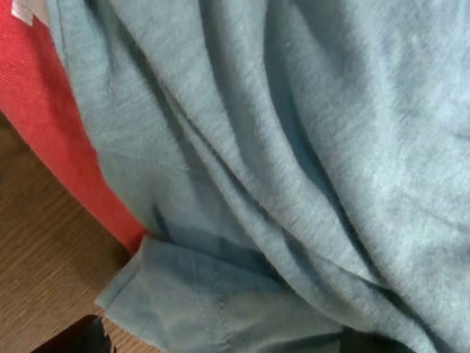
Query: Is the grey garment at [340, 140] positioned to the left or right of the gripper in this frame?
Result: Right.
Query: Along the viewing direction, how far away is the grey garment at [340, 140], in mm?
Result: About 76 millimeters.
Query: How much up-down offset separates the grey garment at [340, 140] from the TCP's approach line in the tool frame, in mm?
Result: 51 millimeters up.
